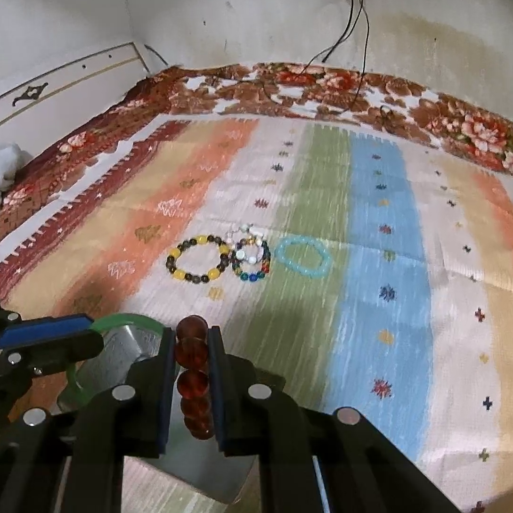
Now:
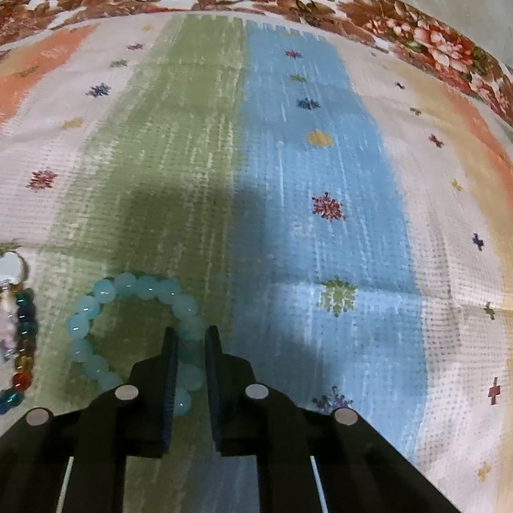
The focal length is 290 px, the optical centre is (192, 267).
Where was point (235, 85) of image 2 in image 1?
[346, 175]
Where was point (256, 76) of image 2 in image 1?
[356, 171]
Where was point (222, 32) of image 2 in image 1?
[337, 141]
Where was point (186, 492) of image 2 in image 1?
[334, 312]
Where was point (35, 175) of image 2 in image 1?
[257, 201]
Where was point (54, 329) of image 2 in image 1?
[280, 254]
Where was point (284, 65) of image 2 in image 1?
[370, 165]
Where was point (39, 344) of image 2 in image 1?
[273, 258]
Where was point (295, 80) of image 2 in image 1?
[376, 173]
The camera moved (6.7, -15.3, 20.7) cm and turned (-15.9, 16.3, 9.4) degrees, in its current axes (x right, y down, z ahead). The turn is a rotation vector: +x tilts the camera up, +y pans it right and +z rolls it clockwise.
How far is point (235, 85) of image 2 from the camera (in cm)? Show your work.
Match in image 1: (346, 175)
Lens distortion: too large to triangulate
Depth ≈ 22.0 cm
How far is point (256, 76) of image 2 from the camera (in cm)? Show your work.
Match in image 1: (356, 171)
Lens distortion: too large to triangulate
Depth ≈ 22.9 cm
